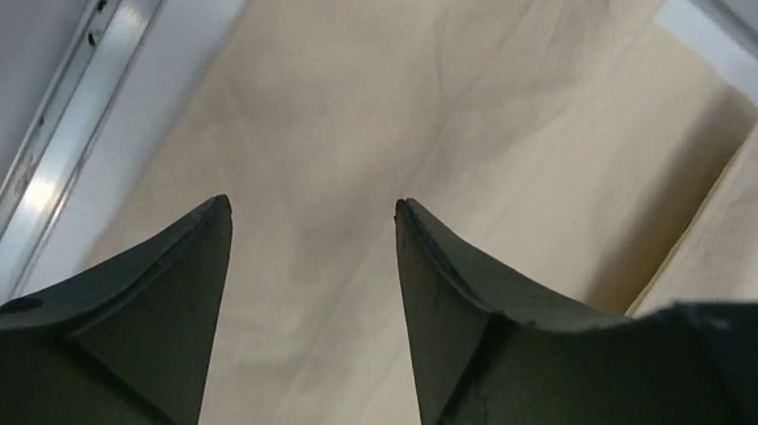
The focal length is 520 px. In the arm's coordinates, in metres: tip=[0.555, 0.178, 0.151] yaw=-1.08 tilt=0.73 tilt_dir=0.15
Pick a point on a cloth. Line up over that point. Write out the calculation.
Cloth: pixel (439, 49)
Where the gripper would land: (257, 131)
Error right in the picture ≈ 0.102 m
Error up in the picture ≈ 0.043 m
Picture right, in the arm's axes = (cos(yaw), sin(yaw)) = (cos(-1.08), sin(-1.08)) = (0.471, -0.882)
Picture up, in the arm's axes = (-sin(yaw), cos(yaw)) = (0.882, 0.471)
Move = error right × picture right + error up × picture up = 0.102 × (0.471, -0.882) + 0.043 × (0.882, 0.471) = (0.086, -0.070) m
New position = tip + move = (0.555, 0.178) + (0.086, -0.070) = (0.641, 0.108) m
Length of the move = √(0.086² + (-0.070)²) = 0.111 m
Already lined up (within 0.02 m)? 0.111 ≥ 0.02, so no
